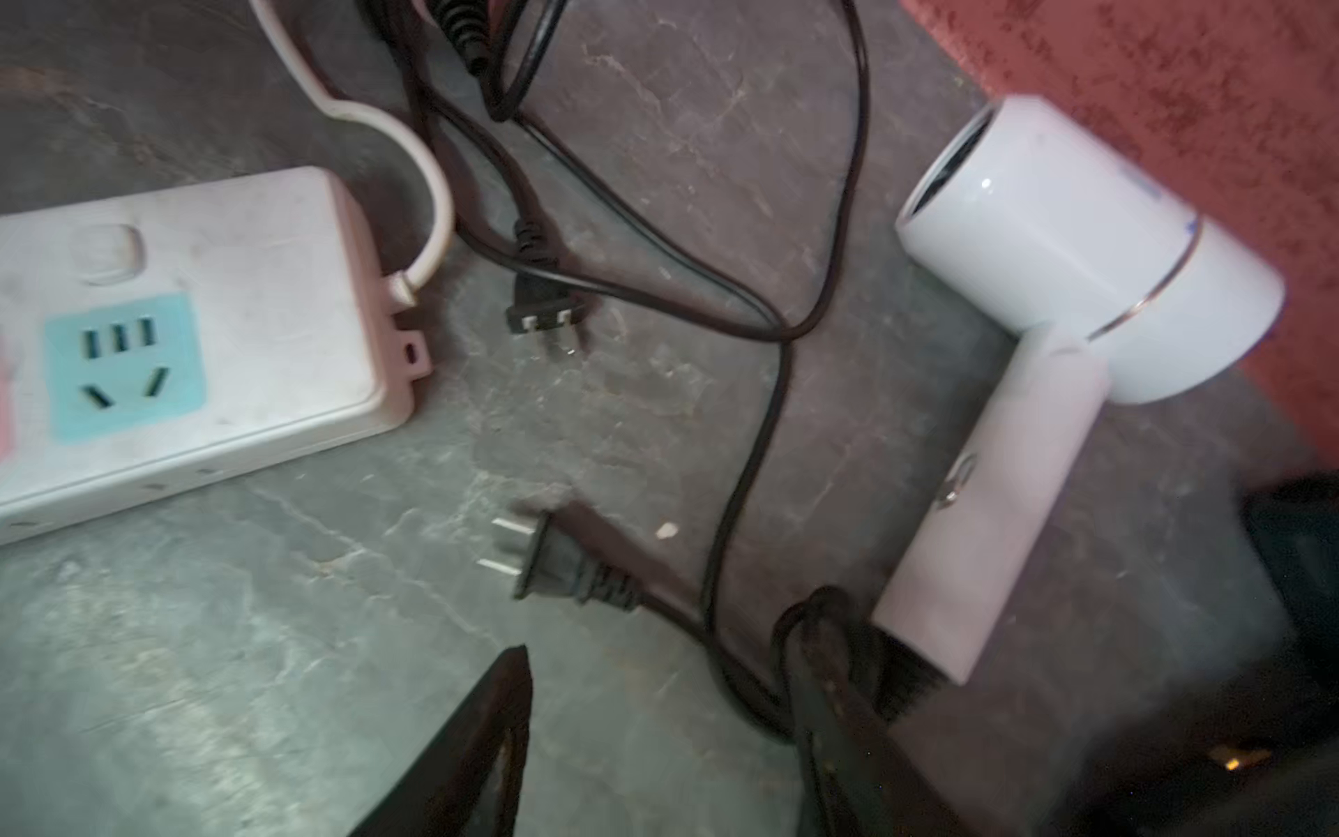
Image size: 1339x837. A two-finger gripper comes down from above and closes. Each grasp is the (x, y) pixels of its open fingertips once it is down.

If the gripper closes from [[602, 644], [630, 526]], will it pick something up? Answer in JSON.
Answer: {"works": true}

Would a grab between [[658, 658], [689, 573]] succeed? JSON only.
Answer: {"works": false, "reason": "slips"}

